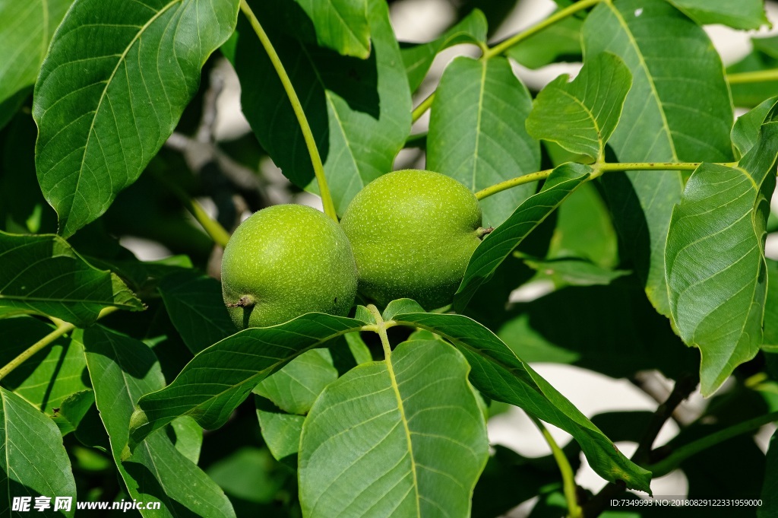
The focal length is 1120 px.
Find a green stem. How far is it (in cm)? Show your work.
Position in the image: (596, 173)
Endpoints: (475, 195), (735, 162)
Size in pixels = sqrt((735 - 475)^2 + (195 - 162)^2) = 262 px
Physical size ≈ 8.7 cm
Depth = focal length * physical size / size in pixels = 1120 * 8.7 / 262 = 37.2 cm
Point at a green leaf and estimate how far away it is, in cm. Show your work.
Position in the image: (527, 390)
Endpoints: (409, 313), (646, 486)
Size in pixels = sqrt((646 - 409)^2 + (486 - 313)^2) = 293 px
Physical size ≈ 8.5 cm
Depth = focal length * physical size / size in pixels = 1120 * 8.5 / 293 = 32.5 cm
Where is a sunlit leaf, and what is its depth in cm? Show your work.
Position in the image: (233, 371)
Endpoints: (131, 432), (357, 320)
Size in pixels = sqrt((357 - 131)^2 + (432 - 320)^2) = 252 px
Physical size ≈ 7.3 cm
Depth = focal length * physical size / size in pixels = 1120 * 7.3 / 252 = 32.4 cm
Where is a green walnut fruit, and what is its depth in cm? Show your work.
Position in the image: (412, 236)
Endpoints: (380, 304), (444, 175)
Size in pixels = sqrt((444 - 380)^2 + (304 - 175)^2) = 144 px
Physical size ≈ 4.7 cm
Depth = focal length * physical size / size in pixels = 1120 * 4.7 / 144 = 36.6 cm
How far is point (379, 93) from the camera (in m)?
0.422
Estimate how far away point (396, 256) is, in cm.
36.4
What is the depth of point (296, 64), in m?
0.425
